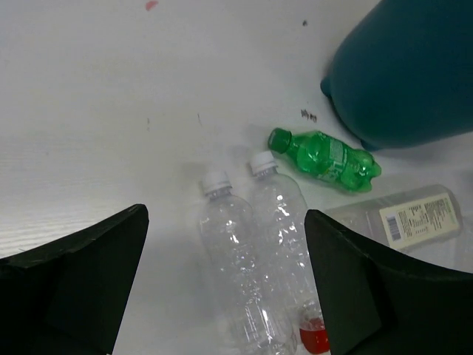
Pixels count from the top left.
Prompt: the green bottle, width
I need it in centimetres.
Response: ~5.4 cm

